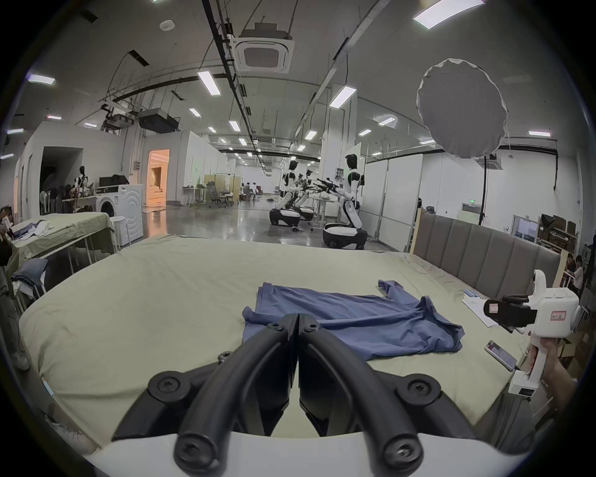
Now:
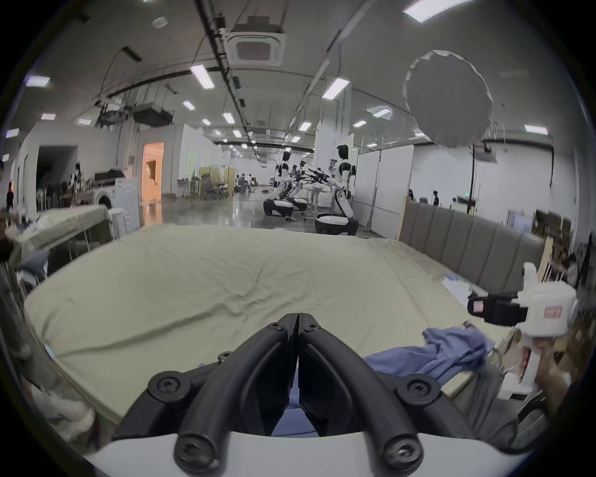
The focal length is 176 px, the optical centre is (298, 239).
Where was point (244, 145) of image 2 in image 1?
[249, 154]
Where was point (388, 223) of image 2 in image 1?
[397, 233]
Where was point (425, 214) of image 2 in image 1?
[441, 227]
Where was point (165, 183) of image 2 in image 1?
[170, 190]
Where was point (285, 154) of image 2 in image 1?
[292, 163]
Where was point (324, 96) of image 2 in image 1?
[330, 105]
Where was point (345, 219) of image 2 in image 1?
[354, 230]
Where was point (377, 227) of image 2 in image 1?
[386, 237]
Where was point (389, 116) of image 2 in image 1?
[394, 125]
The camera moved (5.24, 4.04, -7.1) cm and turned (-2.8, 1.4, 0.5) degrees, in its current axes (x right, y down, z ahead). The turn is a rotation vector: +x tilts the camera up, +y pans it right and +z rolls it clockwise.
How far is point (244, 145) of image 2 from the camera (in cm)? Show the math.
Same point in image 1: (249, 154)
Lens distortion: too large to triangulate
Depth ≈ 733.3 cm
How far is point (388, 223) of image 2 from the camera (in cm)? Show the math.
Same point in image 1: (397, 233)
Lens distortion: too large to triangulate
Depth ≈ 304.1 cm
